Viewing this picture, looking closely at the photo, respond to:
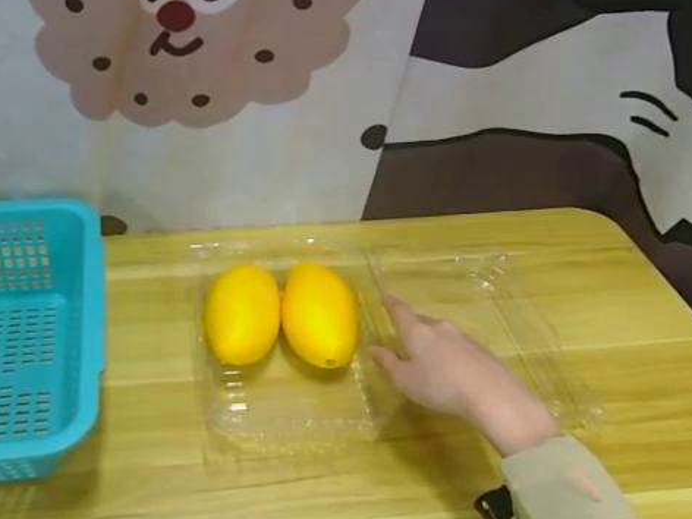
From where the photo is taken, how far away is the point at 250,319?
56.4cm

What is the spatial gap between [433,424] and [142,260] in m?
0.32

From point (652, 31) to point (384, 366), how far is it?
17.04 inches

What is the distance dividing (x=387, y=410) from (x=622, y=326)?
10.15 inches

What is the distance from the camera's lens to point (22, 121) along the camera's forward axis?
0.55 m

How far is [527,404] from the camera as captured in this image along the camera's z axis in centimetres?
45.5

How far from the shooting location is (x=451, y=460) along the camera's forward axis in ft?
1.81

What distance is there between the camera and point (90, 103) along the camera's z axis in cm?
53.3

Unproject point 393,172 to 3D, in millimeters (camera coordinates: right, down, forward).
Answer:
(46, -99, 717)

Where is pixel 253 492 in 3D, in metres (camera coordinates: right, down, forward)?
(-0.068, 0.187, 0.505)

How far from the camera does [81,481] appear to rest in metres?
0.48

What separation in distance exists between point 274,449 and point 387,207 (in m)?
0.33

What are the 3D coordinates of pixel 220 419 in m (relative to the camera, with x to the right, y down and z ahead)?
(-0.099, 0.139, 0.539)

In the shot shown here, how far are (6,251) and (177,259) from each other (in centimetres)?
16.6

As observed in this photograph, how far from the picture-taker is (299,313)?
1.917 feet

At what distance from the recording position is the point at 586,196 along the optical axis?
2.618 ft

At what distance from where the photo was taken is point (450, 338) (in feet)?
1.66
